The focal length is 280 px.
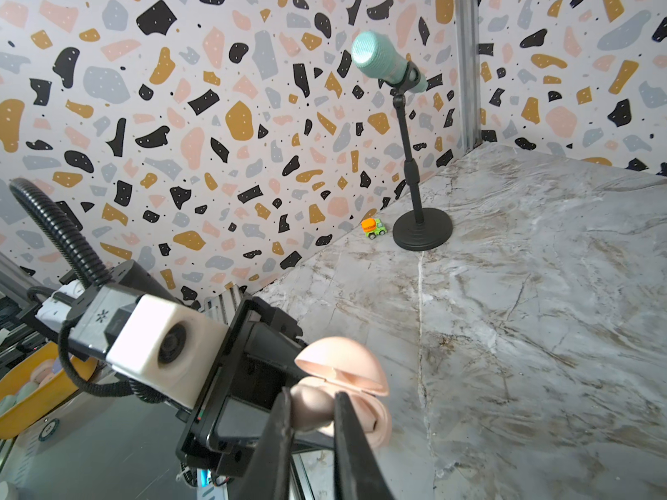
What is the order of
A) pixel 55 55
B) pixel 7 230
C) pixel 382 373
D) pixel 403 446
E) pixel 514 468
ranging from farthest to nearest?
pixel 7 230 > pixel 55 55 > pixel 403 446 > pixel 514 468 > pixel 382 373

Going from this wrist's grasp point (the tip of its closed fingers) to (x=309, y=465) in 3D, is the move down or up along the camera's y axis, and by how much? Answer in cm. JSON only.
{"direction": "down", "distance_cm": 20.6}

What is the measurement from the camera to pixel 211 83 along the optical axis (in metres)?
0.496

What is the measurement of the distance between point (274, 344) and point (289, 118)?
20.35 inches

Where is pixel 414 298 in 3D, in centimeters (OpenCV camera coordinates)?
(13.4, 7.6, 48.4)

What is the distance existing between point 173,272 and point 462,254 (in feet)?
1.938

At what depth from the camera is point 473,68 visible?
2.271 feet

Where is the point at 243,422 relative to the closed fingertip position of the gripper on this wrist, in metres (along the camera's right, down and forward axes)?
(-0.042, 0.040, 0.059)

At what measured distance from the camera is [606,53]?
50.1 cm

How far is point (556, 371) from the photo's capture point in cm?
35.1

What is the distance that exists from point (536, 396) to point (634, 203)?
1.195 feet

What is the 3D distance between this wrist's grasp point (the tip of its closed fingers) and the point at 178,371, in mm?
76

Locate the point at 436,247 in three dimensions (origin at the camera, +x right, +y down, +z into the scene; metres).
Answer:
(0.194, -0.004, 0.550)

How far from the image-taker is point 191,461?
0.159m

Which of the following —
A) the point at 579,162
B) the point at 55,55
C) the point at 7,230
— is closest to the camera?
the point at 55,55

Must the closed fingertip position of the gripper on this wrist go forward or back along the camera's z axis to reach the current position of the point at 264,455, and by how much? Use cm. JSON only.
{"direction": "back", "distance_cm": 2.8}

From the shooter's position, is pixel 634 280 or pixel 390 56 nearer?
pixel 390 56

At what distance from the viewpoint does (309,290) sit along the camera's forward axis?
0.580m

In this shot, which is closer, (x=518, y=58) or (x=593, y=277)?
(x=593, y=277)

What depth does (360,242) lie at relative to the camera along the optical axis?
25.03 inches

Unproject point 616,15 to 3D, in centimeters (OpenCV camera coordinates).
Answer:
(43.9, -34.3, 46.9)

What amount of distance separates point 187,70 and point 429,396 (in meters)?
0.613

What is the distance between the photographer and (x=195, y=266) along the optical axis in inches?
24.13

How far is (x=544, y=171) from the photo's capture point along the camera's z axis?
1.978 ft

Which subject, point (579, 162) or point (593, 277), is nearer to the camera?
point (593, 277)

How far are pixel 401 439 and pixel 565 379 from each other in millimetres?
198

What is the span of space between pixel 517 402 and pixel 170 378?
37.4cm
